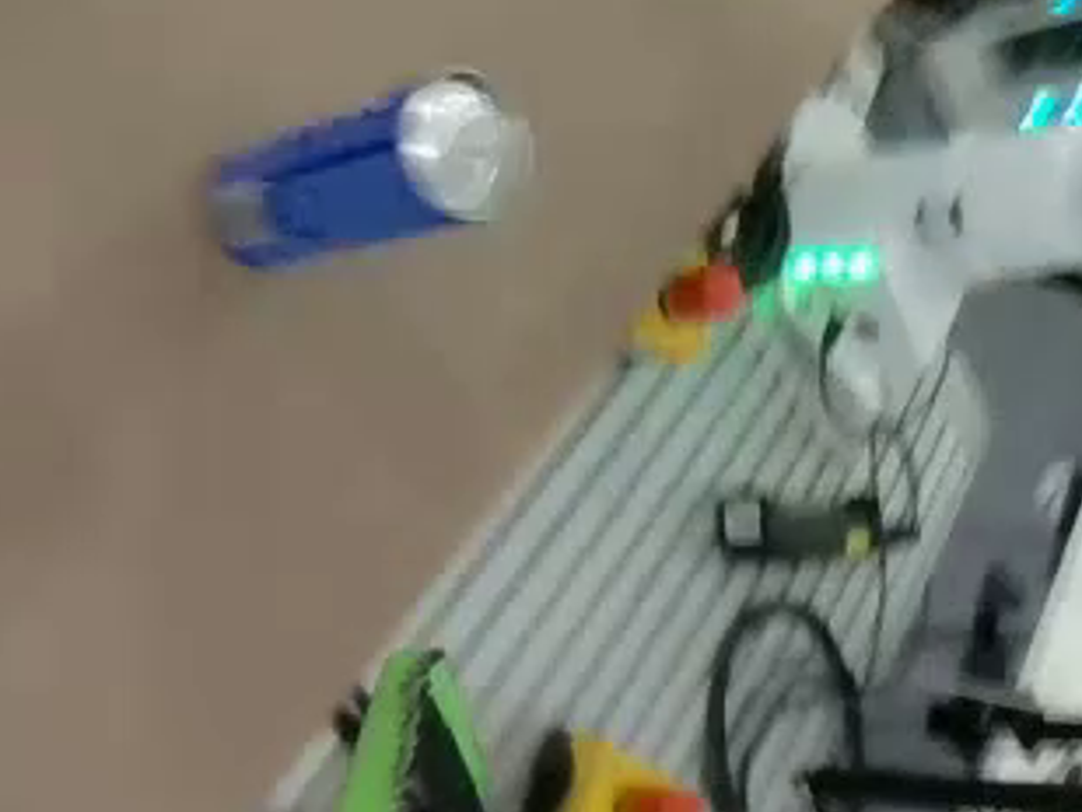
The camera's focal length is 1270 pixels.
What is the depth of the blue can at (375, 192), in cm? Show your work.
Real size: about 4.6 cm
Edge pixels: (347, 113), (392, 238)
Size in pixels = sqrt((392 - 347)^2 + (238 - 113)^2) = 133 px
Depth = focal length * real size / size in pixels = 1270 * 4.6 / 133 = 43.9 cm
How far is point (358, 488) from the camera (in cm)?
51.9
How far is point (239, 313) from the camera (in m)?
0.48
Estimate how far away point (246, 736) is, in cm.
45.7
